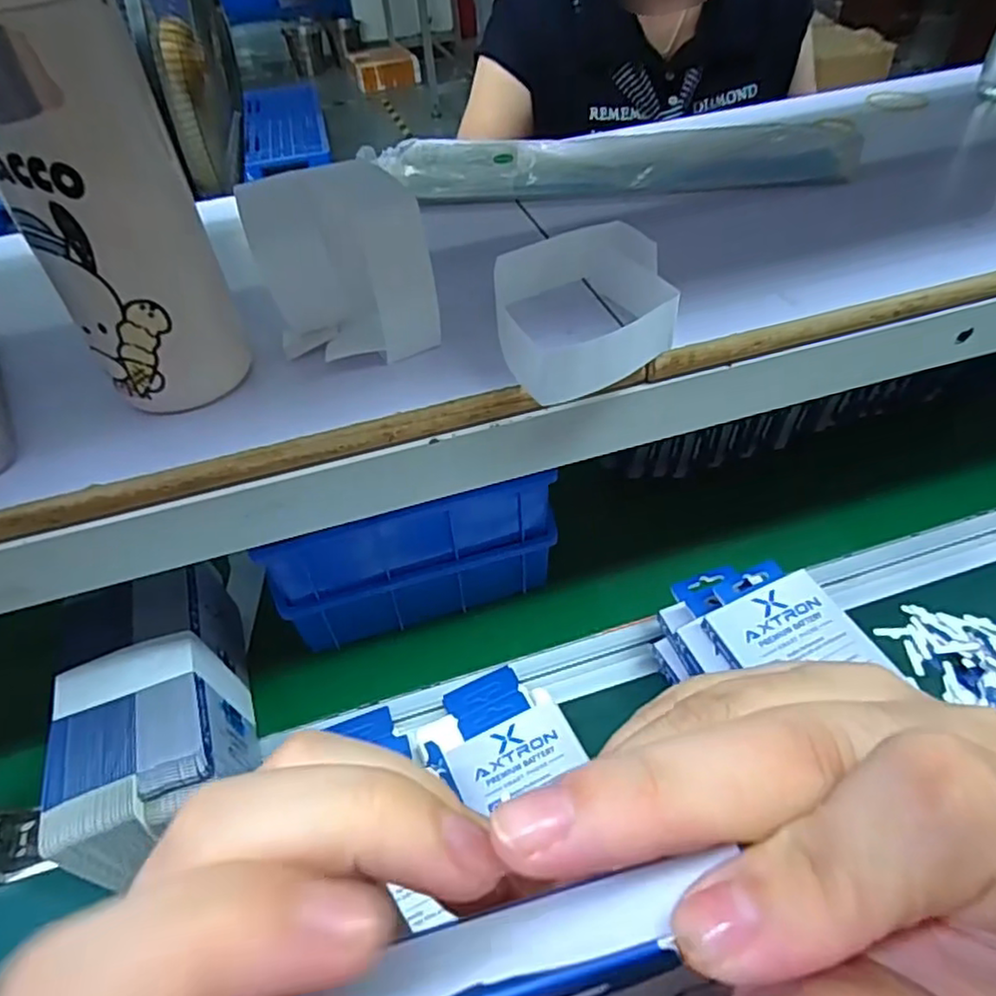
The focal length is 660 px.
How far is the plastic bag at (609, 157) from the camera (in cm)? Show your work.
Endpoints: (358, 157), (861, 135)
Actual size ≈ 35.5 cm
Size in pixels = √((861 - 358)² + (157 - 135)²) = 503 px
Depth = focal length · actual size / size in pixels = 660 · 35.5 / 503 = 46.6 cm
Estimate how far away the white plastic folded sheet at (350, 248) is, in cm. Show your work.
Endpoints: (341, 162), (391, 363)
Actual size ≈ 9.4 cm
Size in pixels = √((391 - 341)² + (363 - 162)²) = 207 px
Depth = focal length · actual size / size in pixels = 660 · 9.4 / 207 = 30.0 cm
